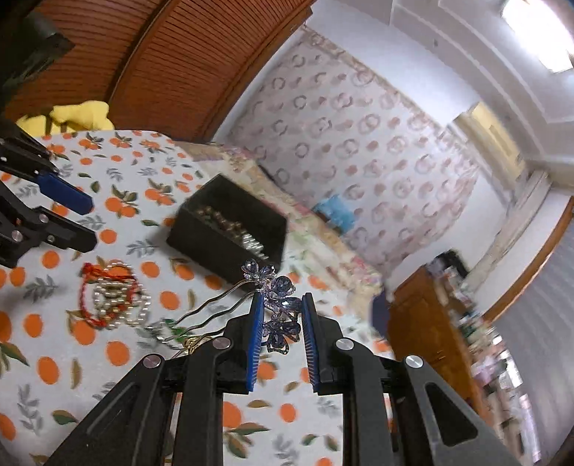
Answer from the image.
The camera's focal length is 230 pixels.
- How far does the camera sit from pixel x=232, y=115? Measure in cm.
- 215.2 centimeters
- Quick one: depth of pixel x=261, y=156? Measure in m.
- 2.189 meters
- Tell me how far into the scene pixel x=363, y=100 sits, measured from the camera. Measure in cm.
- 176.7 centimeters
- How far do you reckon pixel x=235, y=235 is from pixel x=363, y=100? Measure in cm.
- 206.8 centimeters
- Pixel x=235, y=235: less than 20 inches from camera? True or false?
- true
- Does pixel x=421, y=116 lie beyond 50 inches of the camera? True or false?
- true
